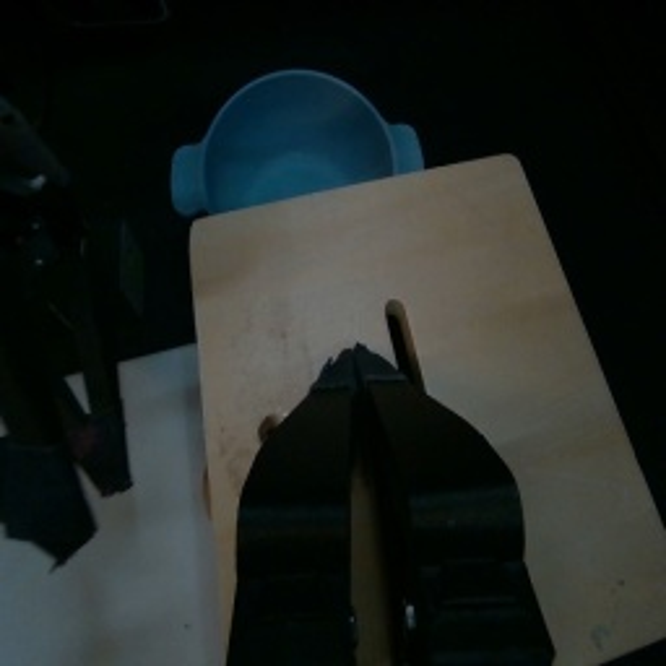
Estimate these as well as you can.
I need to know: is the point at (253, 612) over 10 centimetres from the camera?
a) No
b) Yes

a

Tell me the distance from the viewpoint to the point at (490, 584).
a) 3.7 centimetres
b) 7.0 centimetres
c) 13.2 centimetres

b

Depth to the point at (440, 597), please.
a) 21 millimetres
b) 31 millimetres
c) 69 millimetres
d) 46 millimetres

c

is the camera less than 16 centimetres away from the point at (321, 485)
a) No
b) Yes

b

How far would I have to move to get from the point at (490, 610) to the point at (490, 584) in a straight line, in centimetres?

0.3 centimetres

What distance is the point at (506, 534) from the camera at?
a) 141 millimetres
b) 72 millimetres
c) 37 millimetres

b

